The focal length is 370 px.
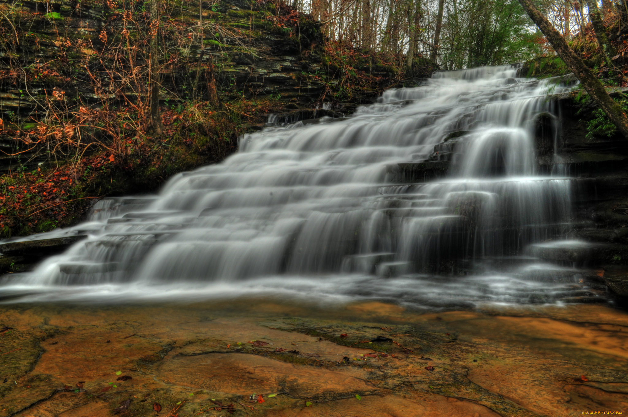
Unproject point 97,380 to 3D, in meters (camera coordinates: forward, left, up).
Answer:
(2.04, 1.18, -0.94)

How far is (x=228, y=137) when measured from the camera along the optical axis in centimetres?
1048

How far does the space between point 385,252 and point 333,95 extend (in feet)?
30.8

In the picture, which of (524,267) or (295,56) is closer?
(524,267)

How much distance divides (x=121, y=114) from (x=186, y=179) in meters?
2.57

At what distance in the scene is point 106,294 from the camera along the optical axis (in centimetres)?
496

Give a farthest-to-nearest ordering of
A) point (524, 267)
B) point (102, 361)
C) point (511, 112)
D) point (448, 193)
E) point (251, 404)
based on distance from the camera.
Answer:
point (511, 112), point (448, 193), point (524, 267), point (102, 361), point (251, 404)

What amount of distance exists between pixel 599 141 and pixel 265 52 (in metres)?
10.4

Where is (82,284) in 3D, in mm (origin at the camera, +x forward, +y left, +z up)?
(5492, 3407, -1115)

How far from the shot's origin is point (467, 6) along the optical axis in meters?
19.2

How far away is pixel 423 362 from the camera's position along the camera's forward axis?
8.22ft

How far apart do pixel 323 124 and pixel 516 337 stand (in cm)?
877

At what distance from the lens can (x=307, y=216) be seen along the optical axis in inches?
252

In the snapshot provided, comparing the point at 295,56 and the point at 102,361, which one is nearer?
the point at 102,361

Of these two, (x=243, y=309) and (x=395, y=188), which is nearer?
(x=243, y=309)

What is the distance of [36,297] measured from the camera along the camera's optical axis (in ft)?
15.9

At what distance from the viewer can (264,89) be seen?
1285 centimetres

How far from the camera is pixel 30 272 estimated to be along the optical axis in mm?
5770

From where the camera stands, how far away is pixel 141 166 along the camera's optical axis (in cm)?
920

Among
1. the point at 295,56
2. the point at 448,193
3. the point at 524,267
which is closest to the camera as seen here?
the point at 524,267

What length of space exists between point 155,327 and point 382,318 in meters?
2.11

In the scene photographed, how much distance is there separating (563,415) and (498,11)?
2112cm

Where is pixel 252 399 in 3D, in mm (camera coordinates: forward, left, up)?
(1880, 308, -961)
